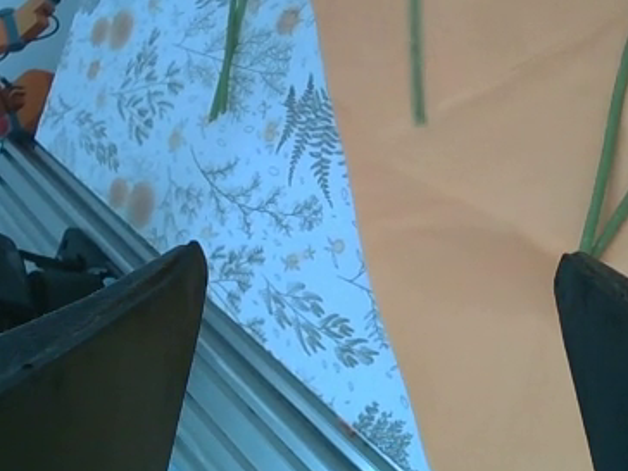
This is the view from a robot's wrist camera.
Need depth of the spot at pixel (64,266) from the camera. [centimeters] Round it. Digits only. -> 61
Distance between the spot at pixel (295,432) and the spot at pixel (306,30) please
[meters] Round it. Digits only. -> 0.27
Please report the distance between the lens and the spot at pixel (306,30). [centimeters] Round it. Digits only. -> 47
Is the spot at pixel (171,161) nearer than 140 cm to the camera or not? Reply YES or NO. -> YES
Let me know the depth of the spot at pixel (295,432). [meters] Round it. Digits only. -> 0.45
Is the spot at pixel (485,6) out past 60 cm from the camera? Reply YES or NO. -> NO
